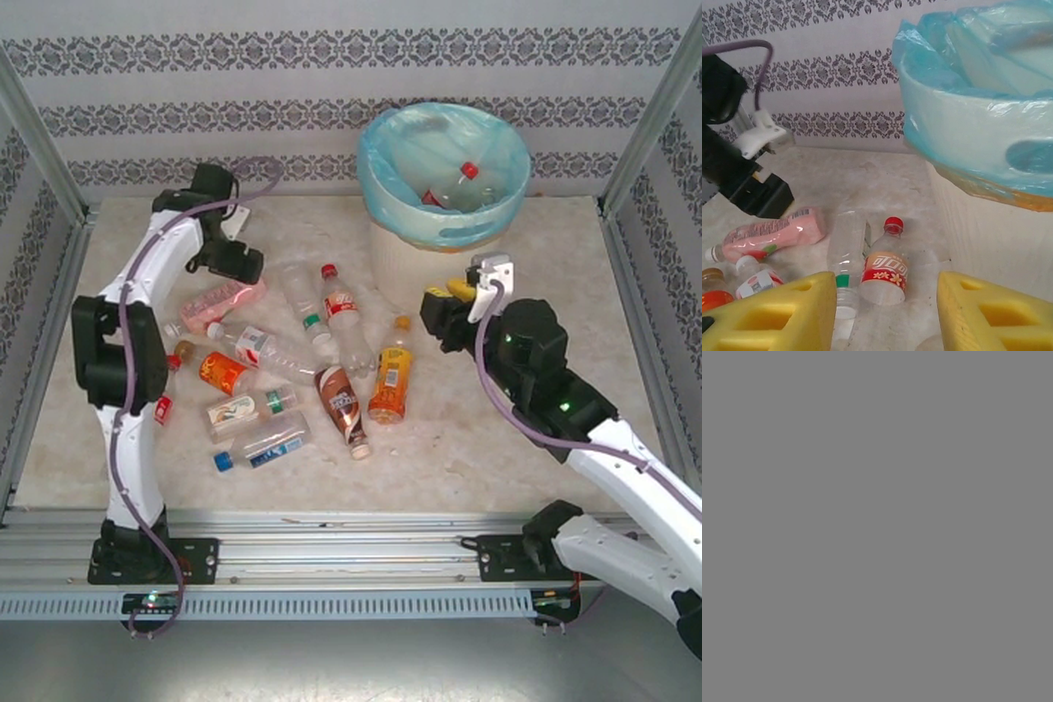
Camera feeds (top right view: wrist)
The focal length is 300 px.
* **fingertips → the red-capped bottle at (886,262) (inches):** 12.2
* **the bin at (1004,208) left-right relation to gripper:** right
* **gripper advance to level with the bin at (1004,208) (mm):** 128
